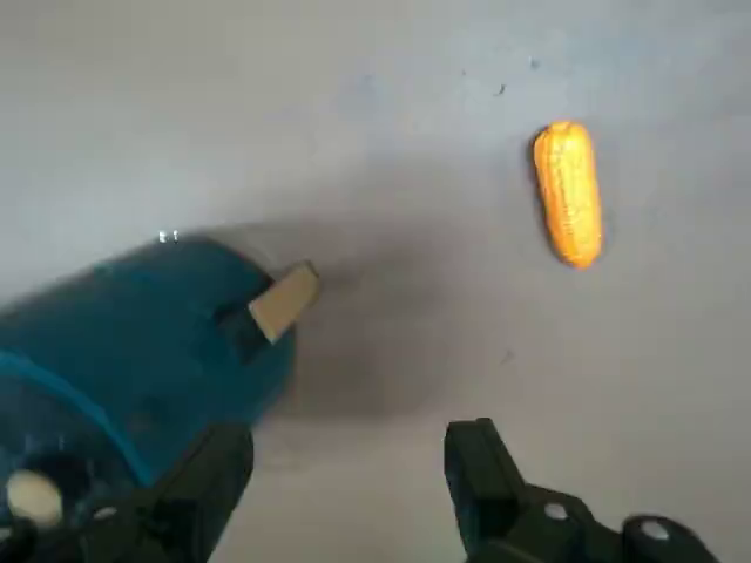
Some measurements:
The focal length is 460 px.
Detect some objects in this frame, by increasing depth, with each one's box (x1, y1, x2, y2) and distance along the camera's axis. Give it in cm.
1. blue plastic container: [0, 239, 293, 496], 28.3 cm
2. yellow toy corn: [534, 122, 602, 269], 37.9 cm

